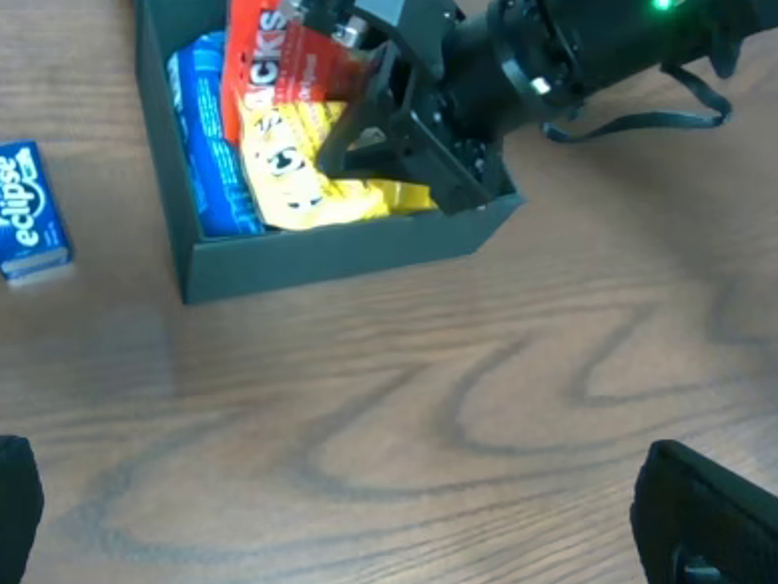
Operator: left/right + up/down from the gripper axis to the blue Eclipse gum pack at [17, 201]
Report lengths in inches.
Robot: 7.1 inches left; 2.8 inches down
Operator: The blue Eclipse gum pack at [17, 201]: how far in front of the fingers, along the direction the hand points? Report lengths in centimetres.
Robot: 27.4 centimetres
